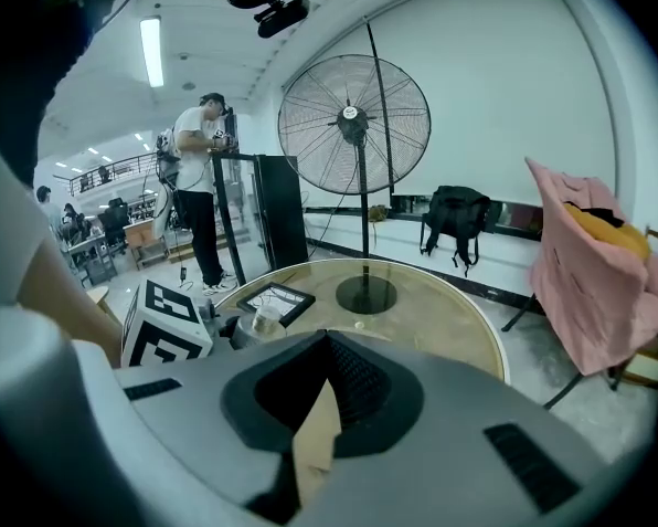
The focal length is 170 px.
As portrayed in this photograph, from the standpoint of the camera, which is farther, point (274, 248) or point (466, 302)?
point (274, 248)

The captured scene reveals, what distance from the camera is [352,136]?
720 mm

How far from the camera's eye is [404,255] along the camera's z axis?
131.7 centimetres

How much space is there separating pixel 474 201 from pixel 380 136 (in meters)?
0.713

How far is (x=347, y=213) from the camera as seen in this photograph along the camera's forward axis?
2.035 metres

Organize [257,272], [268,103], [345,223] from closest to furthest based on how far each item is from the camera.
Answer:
[257,272]
[345,223]
[268,103]

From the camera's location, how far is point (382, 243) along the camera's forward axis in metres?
1.457

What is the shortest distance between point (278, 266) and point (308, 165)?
1.087 meters

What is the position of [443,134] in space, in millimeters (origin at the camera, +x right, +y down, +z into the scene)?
(882, -969, 905)

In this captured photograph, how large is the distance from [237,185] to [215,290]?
968mm

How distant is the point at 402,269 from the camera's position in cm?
49.0

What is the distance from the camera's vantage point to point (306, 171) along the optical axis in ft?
2.673

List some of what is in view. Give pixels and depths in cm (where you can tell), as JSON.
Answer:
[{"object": "pedestal fan", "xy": [353, 119], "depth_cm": 63.9}, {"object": "container", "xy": [262, 325], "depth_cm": 19.8}, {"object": "person", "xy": [199, 186]}]

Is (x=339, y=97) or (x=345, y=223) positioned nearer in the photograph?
(x=339, y=97)

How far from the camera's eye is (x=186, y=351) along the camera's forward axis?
0.105m

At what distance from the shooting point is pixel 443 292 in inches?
14.79

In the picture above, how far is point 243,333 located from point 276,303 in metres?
0.173

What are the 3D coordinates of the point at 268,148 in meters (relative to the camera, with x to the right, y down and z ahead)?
(-1.125, -2.117, 2.579)
